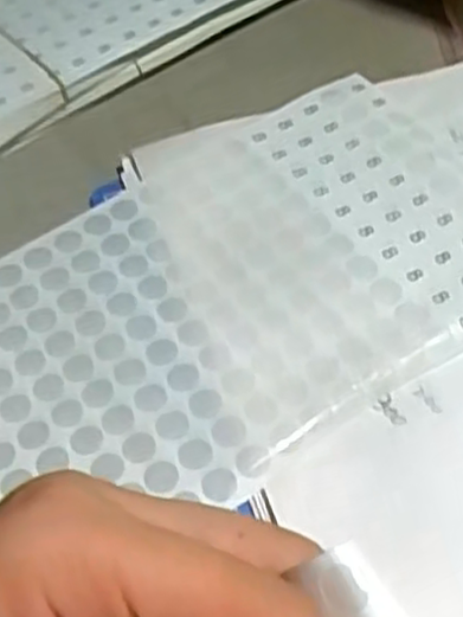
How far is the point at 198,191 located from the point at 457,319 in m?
0.10

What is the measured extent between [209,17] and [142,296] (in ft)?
0.44

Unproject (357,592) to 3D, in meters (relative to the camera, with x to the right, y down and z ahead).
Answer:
(0.024, 0.055, 0.160)

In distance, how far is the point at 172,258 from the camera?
290mm

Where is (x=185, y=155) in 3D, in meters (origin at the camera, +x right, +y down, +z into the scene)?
(-0.017, -0.054, 0.319)

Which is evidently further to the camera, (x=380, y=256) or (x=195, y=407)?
(x=380, y=256)

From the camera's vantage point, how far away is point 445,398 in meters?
0.26

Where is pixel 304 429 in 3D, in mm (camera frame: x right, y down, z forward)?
(21, 35, 247)

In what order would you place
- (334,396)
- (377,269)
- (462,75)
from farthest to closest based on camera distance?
(462,75), (377,269), (334,396)

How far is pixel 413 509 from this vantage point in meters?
0.24

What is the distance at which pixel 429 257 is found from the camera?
281 mm

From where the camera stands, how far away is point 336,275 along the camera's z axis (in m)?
0.28

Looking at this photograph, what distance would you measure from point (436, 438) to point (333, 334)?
0.04 metres

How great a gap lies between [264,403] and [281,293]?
0.142 ft

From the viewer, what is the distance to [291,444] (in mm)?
244

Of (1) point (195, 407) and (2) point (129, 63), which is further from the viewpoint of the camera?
(2) point (129, 63)

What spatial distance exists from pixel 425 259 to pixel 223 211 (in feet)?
0.23

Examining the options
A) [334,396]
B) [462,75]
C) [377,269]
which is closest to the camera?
[334,396]

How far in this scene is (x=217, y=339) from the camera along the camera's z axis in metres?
0.27

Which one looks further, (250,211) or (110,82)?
(110,82)

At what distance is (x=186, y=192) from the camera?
1.005 ft

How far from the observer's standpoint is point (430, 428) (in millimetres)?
251

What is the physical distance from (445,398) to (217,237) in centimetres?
9.3
